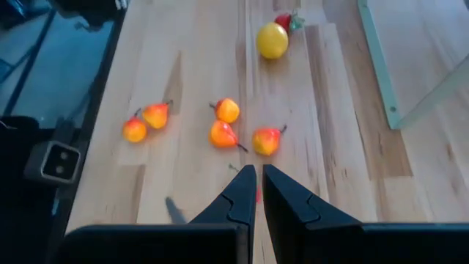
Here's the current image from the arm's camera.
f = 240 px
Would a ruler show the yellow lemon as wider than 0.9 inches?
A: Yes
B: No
A
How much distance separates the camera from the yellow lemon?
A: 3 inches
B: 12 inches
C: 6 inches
B
